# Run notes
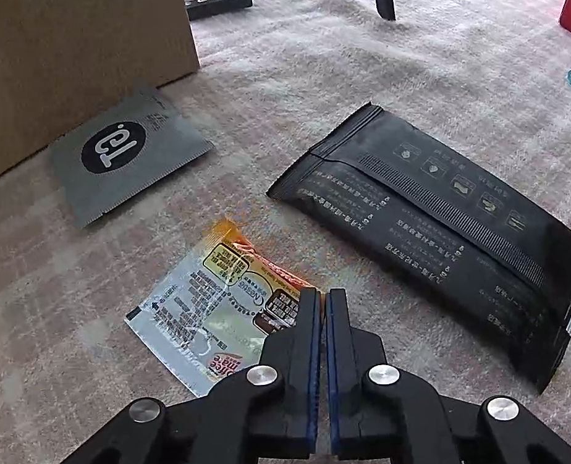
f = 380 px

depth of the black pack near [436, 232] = 142 mm
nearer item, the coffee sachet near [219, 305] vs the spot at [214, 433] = the spot at [214, 433]
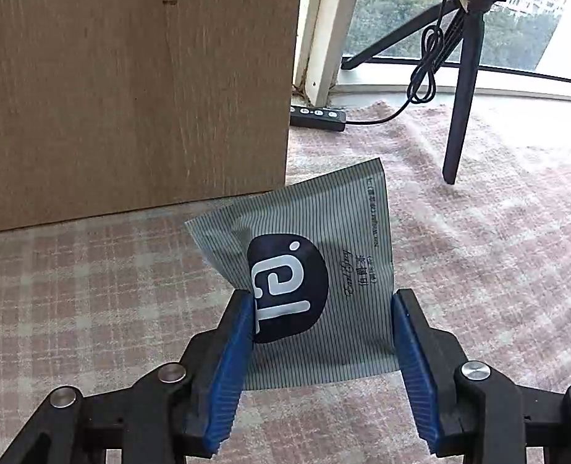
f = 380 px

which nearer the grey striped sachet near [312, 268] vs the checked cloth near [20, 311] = the grey striped sachet
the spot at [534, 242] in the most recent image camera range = 309 mm
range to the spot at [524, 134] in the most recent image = 423 mm
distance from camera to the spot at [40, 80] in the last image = 191 mm
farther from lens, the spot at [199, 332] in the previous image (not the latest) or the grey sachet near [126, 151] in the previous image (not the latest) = the grey sachet near [126, 151] in the previous image (not the latest)
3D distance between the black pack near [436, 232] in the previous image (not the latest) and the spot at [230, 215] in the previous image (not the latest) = 86 mm
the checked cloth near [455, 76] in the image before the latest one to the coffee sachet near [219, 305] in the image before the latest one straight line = 206 mm
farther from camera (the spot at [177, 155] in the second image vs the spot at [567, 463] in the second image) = the spot at [177, 155] in the second image
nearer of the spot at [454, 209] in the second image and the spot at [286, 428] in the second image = the spot at [286, 428] in the second image
